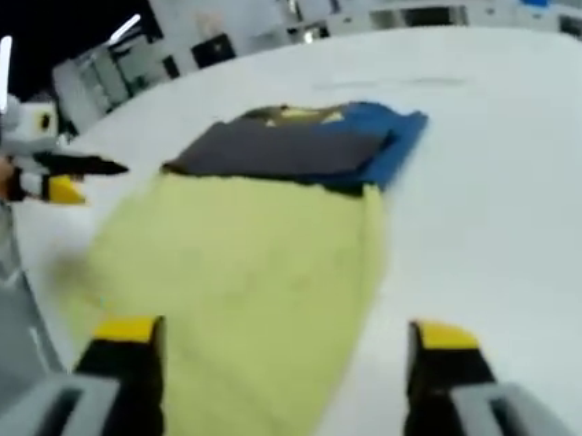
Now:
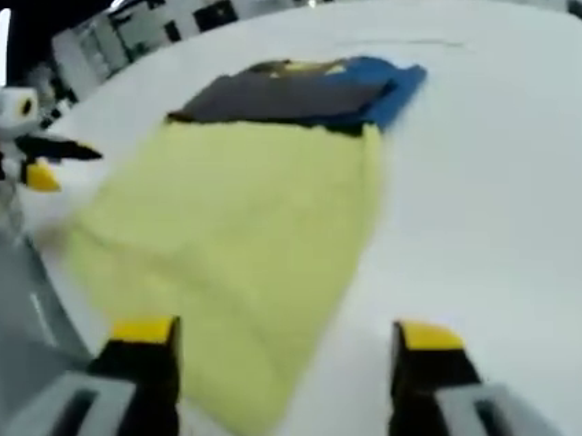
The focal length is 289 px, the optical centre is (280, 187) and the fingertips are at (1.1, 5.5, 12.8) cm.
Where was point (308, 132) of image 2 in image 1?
[306, 190]
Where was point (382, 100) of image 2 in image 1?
[382, 154]
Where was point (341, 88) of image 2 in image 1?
[339, 141]
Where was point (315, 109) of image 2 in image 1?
[312, 165]
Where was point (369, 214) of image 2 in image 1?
[370, 285]
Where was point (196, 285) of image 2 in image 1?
[193, 355]
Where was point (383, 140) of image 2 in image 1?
[384, 200]
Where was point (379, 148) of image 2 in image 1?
[380, 210]
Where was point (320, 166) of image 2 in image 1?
[319, 230]
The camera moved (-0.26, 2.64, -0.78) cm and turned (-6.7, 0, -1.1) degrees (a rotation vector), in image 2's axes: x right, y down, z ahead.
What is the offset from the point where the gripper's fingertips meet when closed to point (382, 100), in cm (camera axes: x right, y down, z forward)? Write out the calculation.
Same point in image 1: (382, 154)
Lens distortion: too large to triangulate
Depth ≈ 27.0 cm
Right of the camera ≈ 10.3 cm
Down from the camera ≈ -8.8 cm
Offset = (right, down, depth) − fingertips = (10.3, -8.8, 27.0) − (1.1, 5.5, 12.8) = (9.2, -14.3, 14.2) cm
Would closing now pinch that exact spot? no
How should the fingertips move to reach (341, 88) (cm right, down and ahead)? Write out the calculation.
Same point in image 1: (339, 141)
Lens distortion: too large to triangulate
Depth ≈ 32.2 cm
Right of the camera ≈ 7.2 cm
Down from the camera ≈ -11.7 cm
Offset = (right, down, depth) − fingertips = (7.2, -11.7, 32.2) − (1.1, 5.5, 12.8) = (6.1, -17.2, 19.4) cm
Would closing now pinch that exact spot? no
